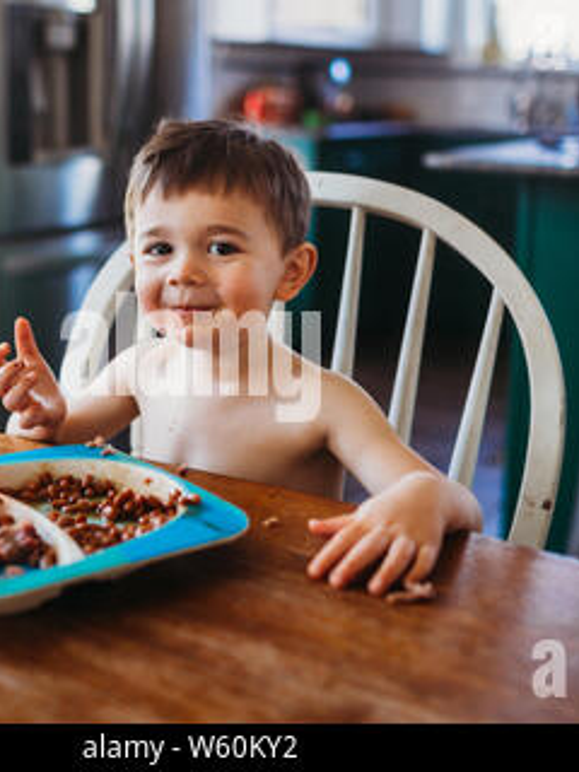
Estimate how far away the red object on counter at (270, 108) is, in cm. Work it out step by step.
Edge pixels: (240, 105), (299, 105)
Real size ~ 23.4 cm
Size in pixels = 299 - 240 = 59 px
Focal length ~ 1110 px
Depth = focal length * real size / size in pixels = 1110 * 23.4 / 59 = 440.2 cm
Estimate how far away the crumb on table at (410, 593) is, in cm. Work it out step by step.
Edge pixels: (386, 596), (436, 590)
Real size ~ 3.2 cm
Size in pixels = sqrt((436 - 386)**2 + (596 - 590)**2) = 50 px
Depth = focal length * real size / size in pixels = 1110 * 3.2 / 50 = 71.0 cm
